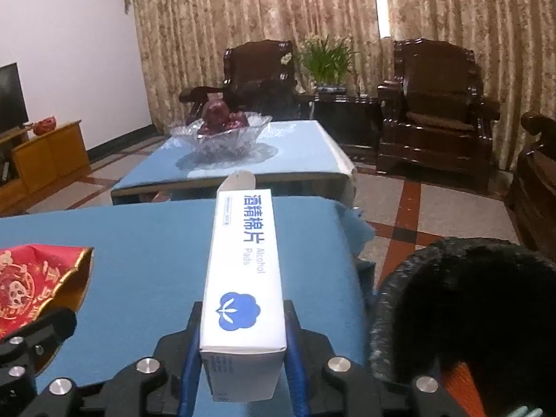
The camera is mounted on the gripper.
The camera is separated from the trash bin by 29.1 cm.
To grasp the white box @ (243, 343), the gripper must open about 3.1 cm.
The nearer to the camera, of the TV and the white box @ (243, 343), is the white box.
